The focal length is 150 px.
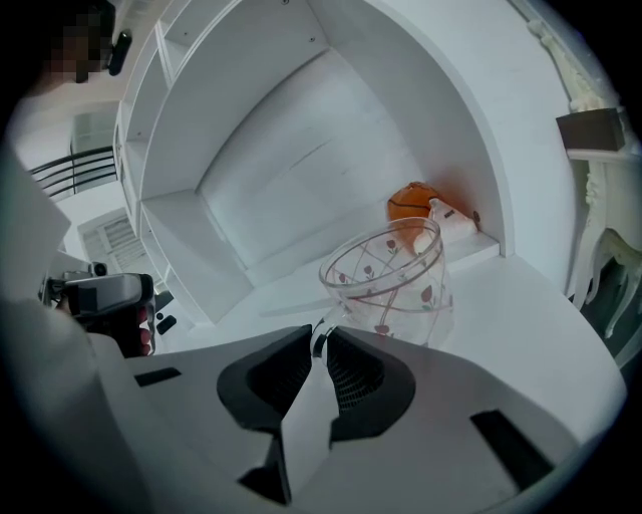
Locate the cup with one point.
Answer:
(387, 282)

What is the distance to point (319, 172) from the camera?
363 millimetres

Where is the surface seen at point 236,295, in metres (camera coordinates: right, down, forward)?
(-0.335, 0.159, 0.539)

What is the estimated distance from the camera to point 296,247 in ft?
1.536

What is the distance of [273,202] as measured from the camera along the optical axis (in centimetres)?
44.2

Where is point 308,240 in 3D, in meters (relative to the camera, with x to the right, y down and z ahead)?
(-0.039, -0.043, 0.444)

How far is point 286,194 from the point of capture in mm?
418

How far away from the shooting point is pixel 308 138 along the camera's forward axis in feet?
1.091

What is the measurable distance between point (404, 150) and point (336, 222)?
240 millimetres

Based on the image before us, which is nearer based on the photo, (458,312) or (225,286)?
(458,312)

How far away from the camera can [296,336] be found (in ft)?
0.291

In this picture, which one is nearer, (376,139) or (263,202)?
(376,139)

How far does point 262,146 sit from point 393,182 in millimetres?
379

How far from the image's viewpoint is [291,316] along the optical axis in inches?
9.91

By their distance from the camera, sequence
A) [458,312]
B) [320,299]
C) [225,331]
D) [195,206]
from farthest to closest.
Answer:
[195,206]
[225,331]
[320,299]
[458,312]

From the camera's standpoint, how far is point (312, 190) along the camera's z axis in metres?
0.389

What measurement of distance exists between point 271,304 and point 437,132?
440mm

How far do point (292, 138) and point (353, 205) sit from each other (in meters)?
0.247
